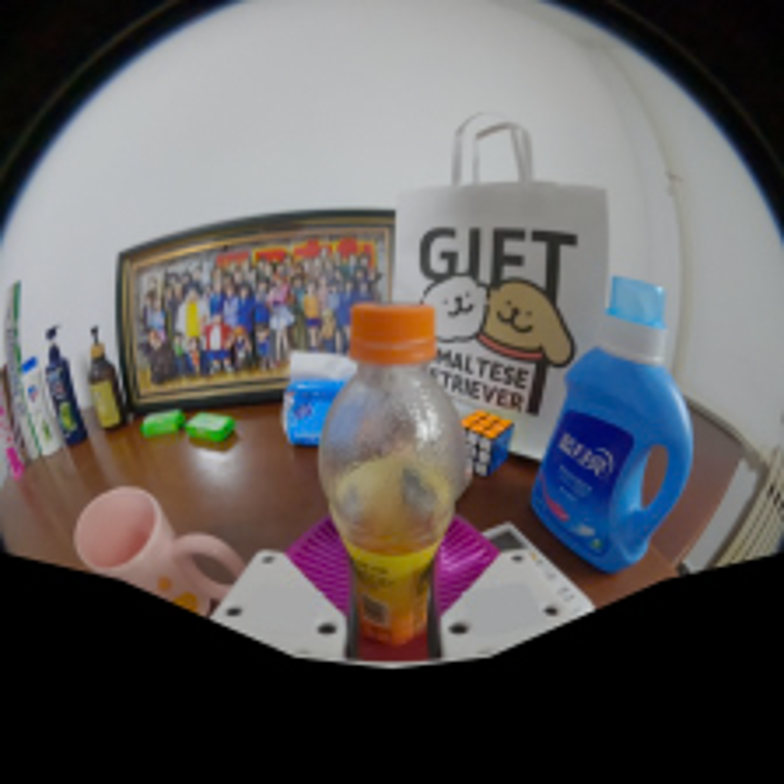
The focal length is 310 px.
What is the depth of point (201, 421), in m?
0.42
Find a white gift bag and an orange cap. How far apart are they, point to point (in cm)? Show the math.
White gift bag: at (498, 281), depth ≈ 33.6 cm
Orange cap: at (393, 334), depth ≈ 8.5 cm
Gap in the image plane ≈ 17.0 cm
Depth gap = 33.6 - 8.5 = 25.1 cm
Distance = sqrt(gap in the image plane^2 + depth gap^2) = sqrt(17.0^2 + 25.1^2) = 30.3 cm
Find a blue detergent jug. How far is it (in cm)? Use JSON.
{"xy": [617, 439], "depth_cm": 18.6}
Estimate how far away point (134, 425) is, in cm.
43.5
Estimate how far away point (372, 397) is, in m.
0.09
